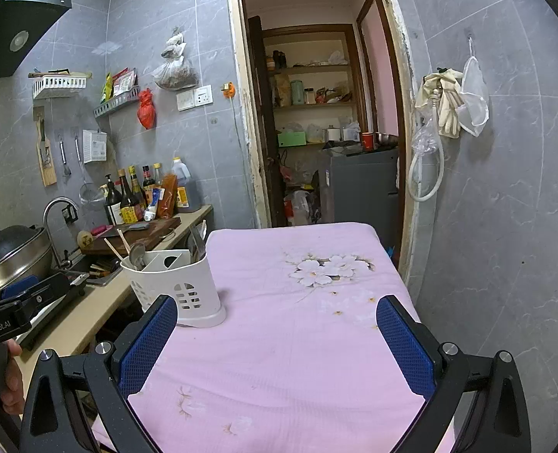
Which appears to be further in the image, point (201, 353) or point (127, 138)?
point (127, 138)

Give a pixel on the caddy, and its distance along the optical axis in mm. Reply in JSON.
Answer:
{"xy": [180, 285], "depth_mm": 350}

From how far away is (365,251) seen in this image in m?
0.555

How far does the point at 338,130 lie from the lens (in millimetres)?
2023

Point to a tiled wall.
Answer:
[504,220]

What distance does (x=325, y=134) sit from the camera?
79.15 inches

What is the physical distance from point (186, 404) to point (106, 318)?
1.083 ft

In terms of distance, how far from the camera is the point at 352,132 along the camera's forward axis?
77.32 inches

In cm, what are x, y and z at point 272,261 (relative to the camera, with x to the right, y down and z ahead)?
(-1.6, 8.5, 56.9)

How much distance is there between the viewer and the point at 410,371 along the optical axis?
69 mm

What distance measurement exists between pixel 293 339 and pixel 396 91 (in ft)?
3.660

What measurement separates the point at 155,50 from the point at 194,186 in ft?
2.411

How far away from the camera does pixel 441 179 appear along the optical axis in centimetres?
81.0

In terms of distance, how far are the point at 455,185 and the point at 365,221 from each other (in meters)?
0.710

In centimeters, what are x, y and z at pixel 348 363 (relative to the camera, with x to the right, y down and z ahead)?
(9.7, 19.0, 28.0)

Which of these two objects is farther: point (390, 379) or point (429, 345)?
point (390, 379)

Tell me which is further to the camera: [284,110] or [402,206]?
[284,110]

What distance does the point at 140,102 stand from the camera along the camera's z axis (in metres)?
0.851

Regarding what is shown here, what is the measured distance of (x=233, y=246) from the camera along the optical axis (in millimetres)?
648
